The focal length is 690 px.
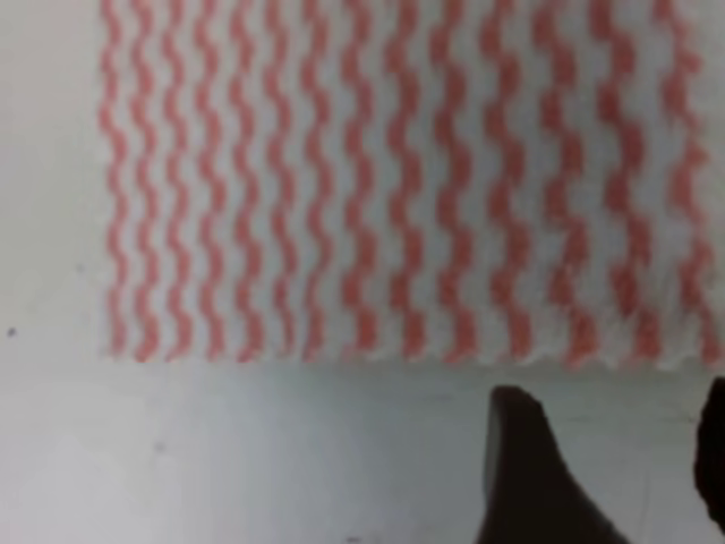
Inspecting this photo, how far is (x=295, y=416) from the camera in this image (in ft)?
0.683

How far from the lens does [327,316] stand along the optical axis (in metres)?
0.204

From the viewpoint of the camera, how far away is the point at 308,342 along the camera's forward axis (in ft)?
0.678

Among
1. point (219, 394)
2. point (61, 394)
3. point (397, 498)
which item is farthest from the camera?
point (61, 394)

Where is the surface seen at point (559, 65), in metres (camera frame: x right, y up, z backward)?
(0.053, 0.057, -0.175)

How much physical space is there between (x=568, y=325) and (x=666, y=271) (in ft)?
0.084

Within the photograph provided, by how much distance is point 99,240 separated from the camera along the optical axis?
25.0 centimetres

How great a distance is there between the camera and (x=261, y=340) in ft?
0.705

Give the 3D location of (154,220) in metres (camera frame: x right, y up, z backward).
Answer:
(-0.067, 0.025, -0.238)

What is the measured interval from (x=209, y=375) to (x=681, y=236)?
0.143 metres

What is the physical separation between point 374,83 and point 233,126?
51mm

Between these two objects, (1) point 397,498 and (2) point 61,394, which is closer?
(1) point 397,498

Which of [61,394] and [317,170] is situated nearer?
[317,170]

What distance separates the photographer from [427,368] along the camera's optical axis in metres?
0.189

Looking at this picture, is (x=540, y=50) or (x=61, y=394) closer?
(x=540, y=50)

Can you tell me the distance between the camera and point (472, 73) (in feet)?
0.610

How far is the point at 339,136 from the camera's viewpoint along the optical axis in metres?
0.205

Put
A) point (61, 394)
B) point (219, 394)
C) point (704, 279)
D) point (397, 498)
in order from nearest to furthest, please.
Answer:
point (704, 279) → point (397, 498) → point (219, 394) → point (61, 394)

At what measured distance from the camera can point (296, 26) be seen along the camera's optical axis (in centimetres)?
21.3

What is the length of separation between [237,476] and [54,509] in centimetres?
8.5

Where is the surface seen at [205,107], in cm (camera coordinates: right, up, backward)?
(-4.8, 6.1, -22.9)

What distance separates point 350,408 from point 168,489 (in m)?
0.075

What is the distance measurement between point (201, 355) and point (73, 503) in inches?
3.15
